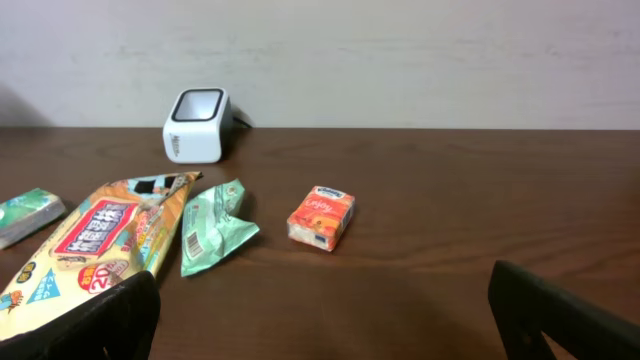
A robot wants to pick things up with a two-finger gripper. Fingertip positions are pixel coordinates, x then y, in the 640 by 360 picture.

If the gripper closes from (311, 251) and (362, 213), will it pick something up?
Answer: Yes

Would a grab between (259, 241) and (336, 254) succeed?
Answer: No

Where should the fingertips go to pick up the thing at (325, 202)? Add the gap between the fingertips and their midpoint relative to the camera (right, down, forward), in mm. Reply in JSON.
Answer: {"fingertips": [[282, 224], [355, 236]], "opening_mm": 82, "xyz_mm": [1, 56, 350]}

